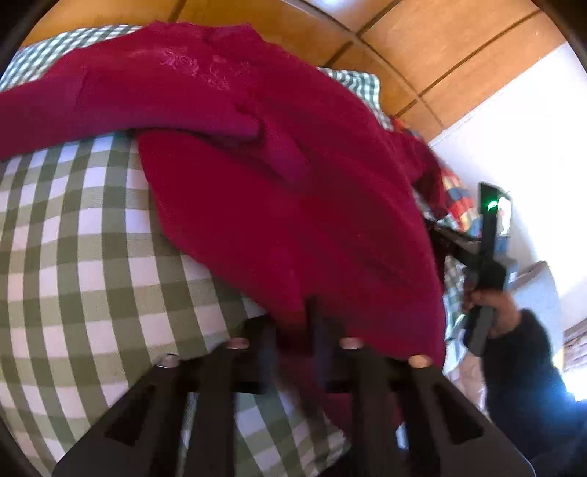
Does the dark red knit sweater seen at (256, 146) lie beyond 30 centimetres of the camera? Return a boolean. False
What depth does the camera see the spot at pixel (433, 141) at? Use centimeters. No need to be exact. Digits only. 96
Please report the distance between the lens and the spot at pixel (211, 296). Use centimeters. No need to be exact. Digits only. 12
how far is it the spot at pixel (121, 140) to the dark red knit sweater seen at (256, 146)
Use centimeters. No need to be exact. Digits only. 11
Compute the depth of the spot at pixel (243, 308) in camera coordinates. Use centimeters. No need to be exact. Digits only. 13
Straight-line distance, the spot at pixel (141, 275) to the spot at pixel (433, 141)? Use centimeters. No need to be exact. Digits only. 133
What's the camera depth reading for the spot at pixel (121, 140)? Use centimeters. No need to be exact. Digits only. 12
